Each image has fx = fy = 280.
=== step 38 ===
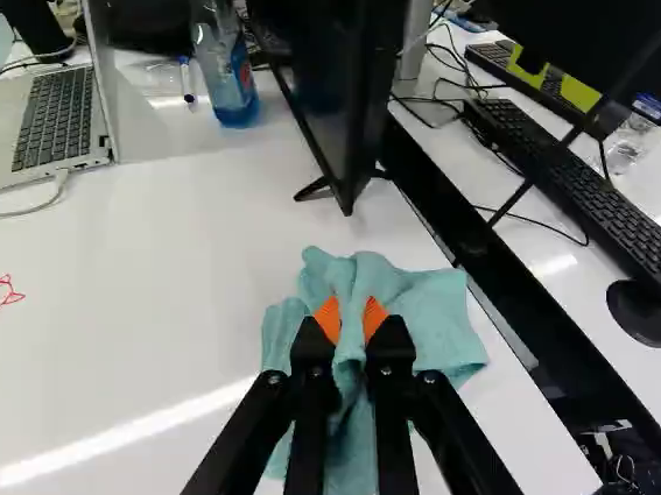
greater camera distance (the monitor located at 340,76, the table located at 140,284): The table
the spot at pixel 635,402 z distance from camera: 10.2 inches
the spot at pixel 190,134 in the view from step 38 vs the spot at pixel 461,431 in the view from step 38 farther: The spot at pixel 190,134 in the view from step 38
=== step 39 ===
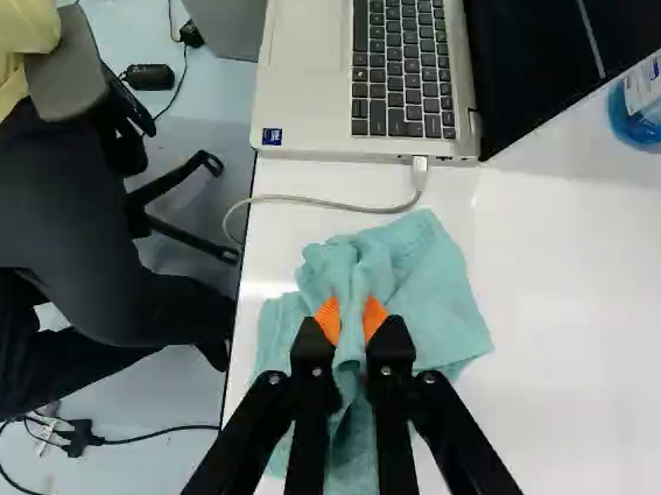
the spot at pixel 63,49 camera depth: 15.9 inches
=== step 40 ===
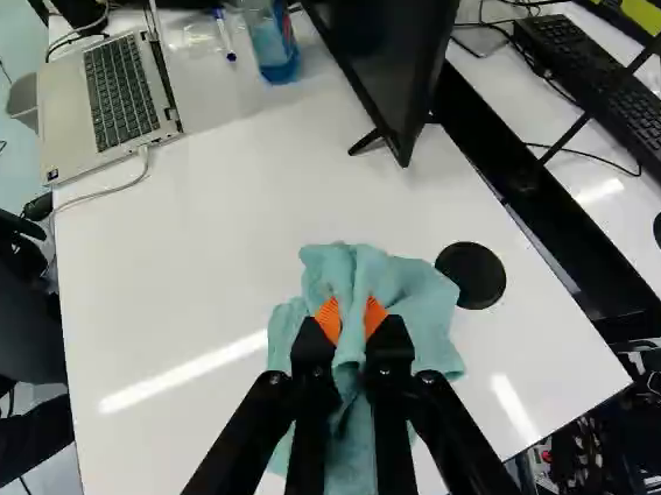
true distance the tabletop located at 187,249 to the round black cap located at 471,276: 14.8 inches
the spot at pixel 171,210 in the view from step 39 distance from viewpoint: 44.1 inches
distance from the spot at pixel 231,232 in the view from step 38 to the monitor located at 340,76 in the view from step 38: 8.9 inches
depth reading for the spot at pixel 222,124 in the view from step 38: 19.7 inches
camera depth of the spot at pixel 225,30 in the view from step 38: 15.9 inches
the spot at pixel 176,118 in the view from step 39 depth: 48.5 inches
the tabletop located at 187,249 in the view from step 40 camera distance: 15.5 inches
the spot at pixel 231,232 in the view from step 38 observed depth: 14.6 inches
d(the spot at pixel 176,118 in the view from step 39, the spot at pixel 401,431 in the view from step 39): 57.1 inches
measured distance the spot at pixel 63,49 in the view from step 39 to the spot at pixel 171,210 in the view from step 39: 30.1 inches
